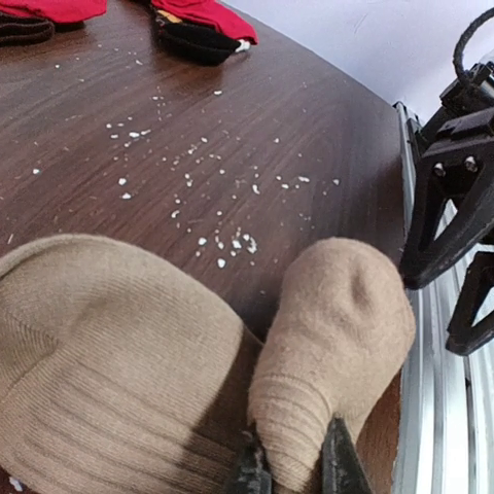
**Would a block dropped immediately to the image-right of the red sock at pixel (207, 12) crowd the space between the red sock at pixel (207, 12) and the plain tan ribbed fabric sock at pixel (342, 331)?**
yes

**If one sentence says the plain tan ribbed fabric sock at pixel (342, 331) is not left of centre and another says the plain tan ribbed fabric sock at pixel (342, 331) is not right of centre, which sentence is wrong, the first or the second?**
the second

**If the gripper closed right now aiming at the red sock at pixel (207, 12), on which side of the gripper, from the camera's view, would the red sock at pixel (207, 12) be left behind, right or left?**
left

